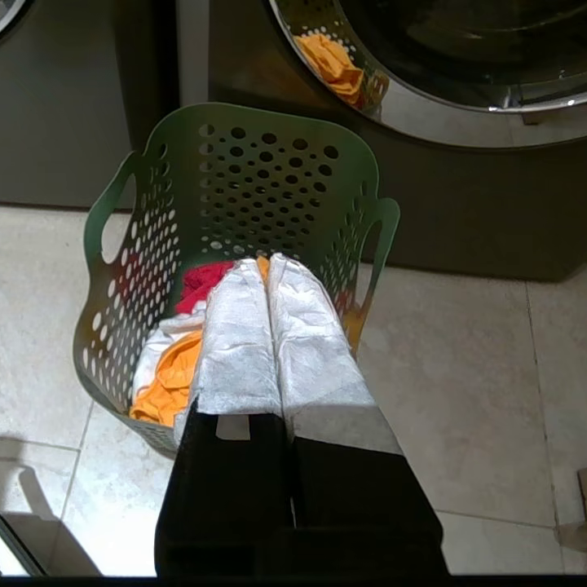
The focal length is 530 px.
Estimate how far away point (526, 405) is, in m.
0.80
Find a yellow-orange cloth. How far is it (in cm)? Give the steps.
Location: (326, 54)
Endpoints: (307, 35), (360, 93)
Span in the image = √((360 − 307)² + (93 − 35)²) = 79 px
True span ≈ 8.9 cm
Distance from the camera = focal length × true span ÷ span in the image = 530 × 8.9 ÷ 79 = 59.7 cm
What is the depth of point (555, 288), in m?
0.90
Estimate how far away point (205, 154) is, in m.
0.70
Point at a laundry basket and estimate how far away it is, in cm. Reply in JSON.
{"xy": [257, 178], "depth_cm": 72.7}
